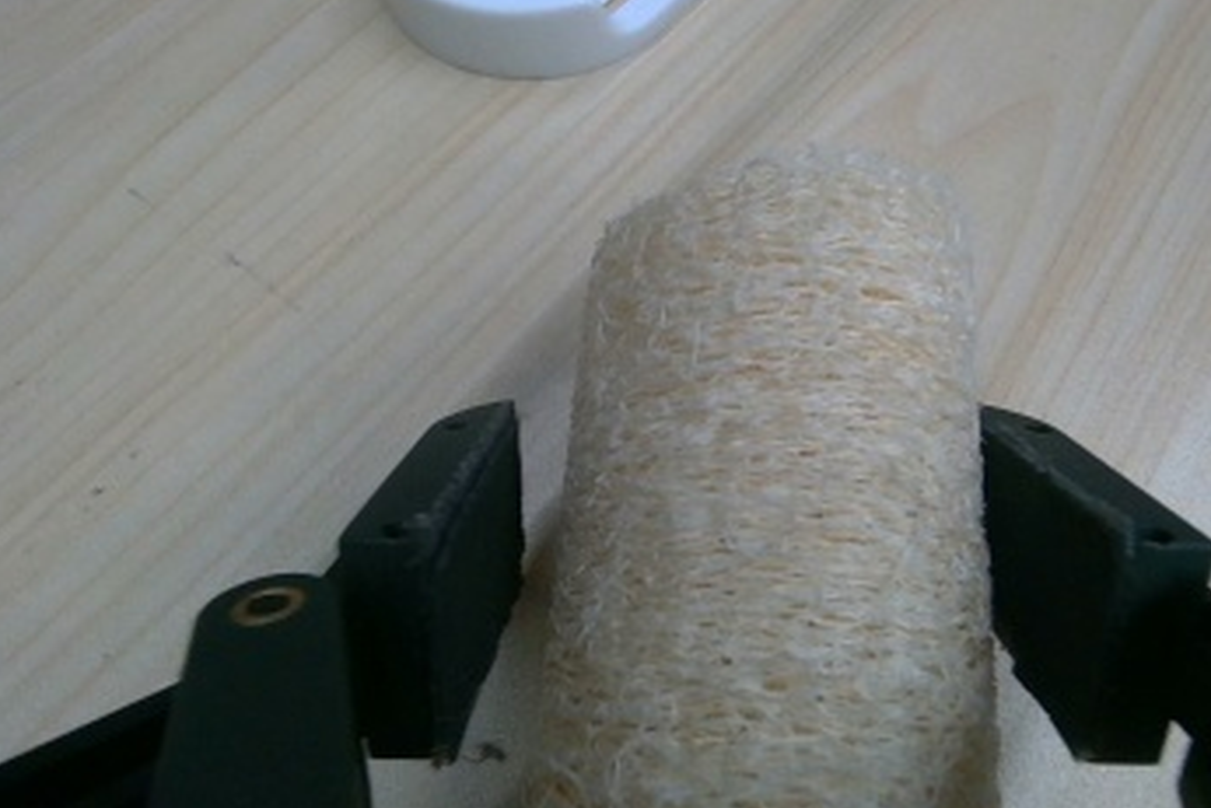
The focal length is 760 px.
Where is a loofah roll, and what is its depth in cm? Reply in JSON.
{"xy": [768, 655], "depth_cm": 6.3}
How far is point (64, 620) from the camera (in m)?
0.110
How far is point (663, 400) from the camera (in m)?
0.075
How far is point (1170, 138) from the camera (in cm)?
14.4
